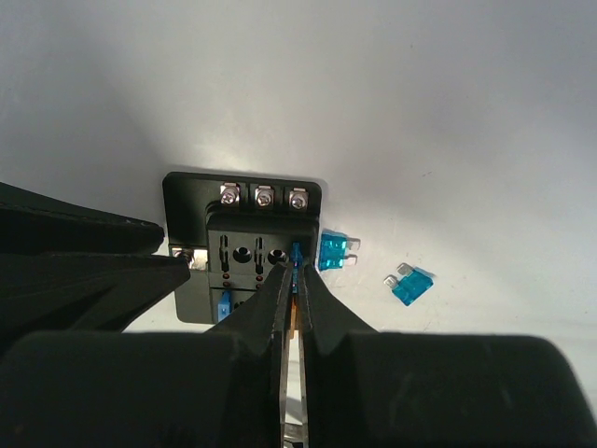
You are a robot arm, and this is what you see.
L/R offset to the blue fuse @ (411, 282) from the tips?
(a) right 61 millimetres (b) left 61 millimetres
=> (a) right 61 millimetres
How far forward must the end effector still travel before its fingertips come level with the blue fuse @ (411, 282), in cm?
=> 1.5 centimetres
